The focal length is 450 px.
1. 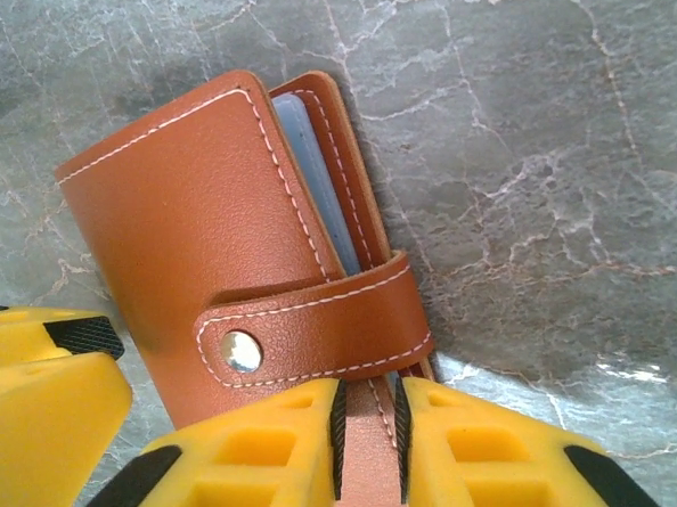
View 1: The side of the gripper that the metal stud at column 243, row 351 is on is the left.
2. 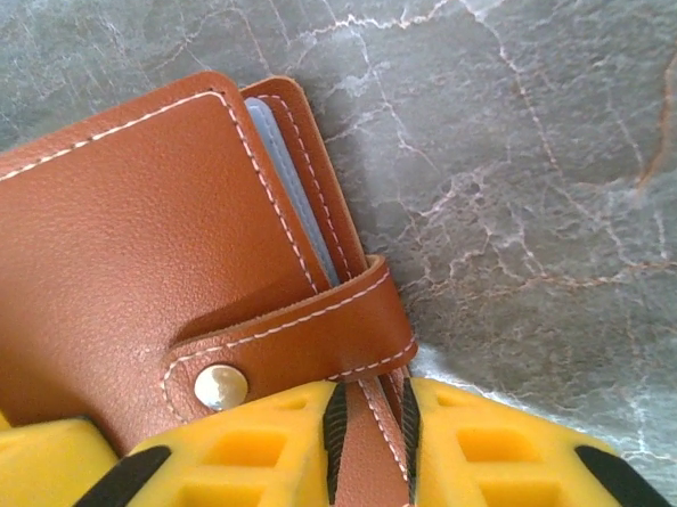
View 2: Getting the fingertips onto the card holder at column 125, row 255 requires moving four centimetres left, three centimetres up and zero centimetres forward.
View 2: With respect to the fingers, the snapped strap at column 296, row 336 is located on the left.
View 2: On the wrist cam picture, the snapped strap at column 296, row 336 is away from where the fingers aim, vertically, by two centimetres up.
